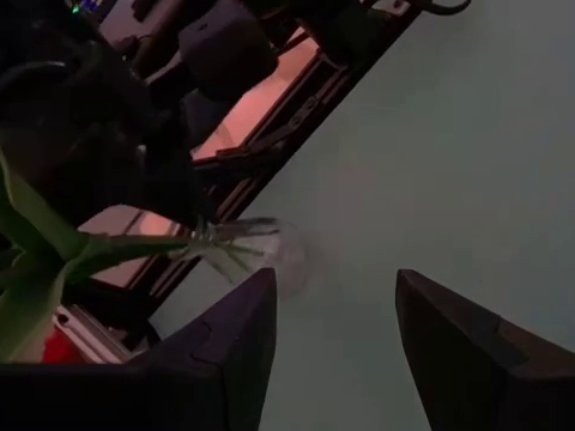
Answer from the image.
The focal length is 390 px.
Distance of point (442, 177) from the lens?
10.4 in

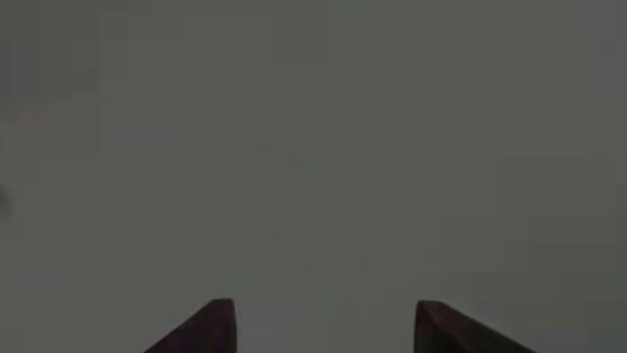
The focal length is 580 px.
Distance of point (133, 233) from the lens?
8.9 in

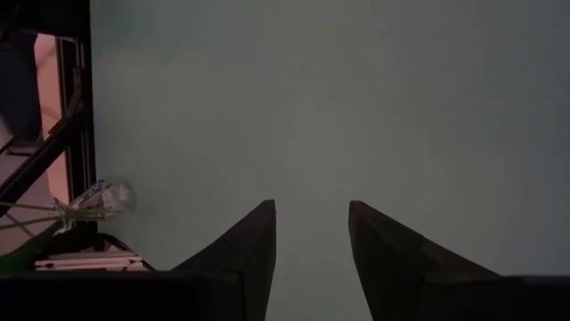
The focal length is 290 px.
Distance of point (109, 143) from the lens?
17.9 in

